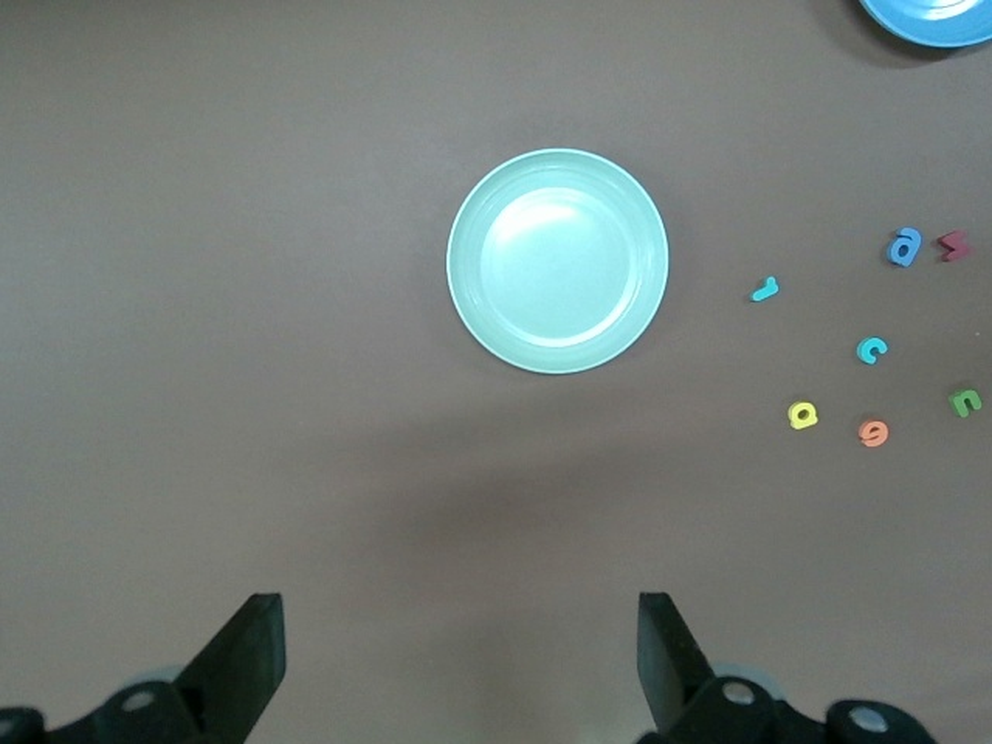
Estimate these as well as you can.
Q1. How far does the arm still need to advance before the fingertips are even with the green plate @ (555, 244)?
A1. The green plate @ (555, 244) is 39.9 cm ahead.

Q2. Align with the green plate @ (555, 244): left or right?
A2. Should be right.

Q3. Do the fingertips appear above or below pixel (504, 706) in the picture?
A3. The fingertips appear above pixel (504, 706) in the picture.

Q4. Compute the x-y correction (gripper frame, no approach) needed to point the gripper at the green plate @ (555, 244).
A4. Move 6.0 cm right and 15.1 cm up.

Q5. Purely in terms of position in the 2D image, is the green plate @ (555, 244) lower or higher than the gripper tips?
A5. The green plate @ (555, 244) is higher in the 2D image.

